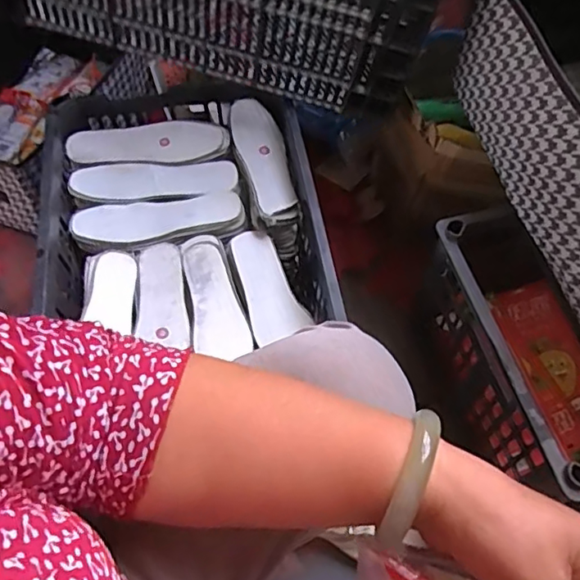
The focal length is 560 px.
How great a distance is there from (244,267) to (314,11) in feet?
1.054

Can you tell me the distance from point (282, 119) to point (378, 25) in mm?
203

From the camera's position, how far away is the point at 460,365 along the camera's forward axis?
0.768 metres

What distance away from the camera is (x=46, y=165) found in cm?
81.8

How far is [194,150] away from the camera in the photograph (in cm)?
82.0

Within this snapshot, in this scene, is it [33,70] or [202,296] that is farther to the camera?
[33,70]

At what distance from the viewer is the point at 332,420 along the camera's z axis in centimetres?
29.9

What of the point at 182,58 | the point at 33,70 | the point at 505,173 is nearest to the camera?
the point at 505,173

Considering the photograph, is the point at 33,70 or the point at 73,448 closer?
the point at 73,448

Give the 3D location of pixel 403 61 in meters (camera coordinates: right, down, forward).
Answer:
(0.142, -0.287, 0.708)

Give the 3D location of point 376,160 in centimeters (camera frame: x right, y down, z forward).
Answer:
(15.3, -23.1, 100.1)

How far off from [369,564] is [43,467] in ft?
0.596

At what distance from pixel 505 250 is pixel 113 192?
1.833 feet

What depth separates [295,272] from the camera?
855mm

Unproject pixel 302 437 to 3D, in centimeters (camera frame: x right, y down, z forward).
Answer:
(0.7, 7.7, 29.4)

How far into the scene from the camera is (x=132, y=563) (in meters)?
0.388

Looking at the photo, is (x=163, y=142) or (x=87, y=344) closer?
(x=87, y=344)

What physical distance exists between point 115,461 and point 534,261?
705 mm

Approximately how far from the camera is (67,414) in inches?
10.81

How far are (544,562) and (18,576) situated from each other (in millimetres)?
228

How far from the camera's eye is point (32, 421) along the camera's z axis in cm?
25.9

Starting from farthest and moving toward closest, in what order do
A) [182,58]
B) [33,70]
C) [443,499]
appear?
[33,70] → [182,58] → [443,499]

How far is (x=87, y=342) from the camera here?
310 millimetres
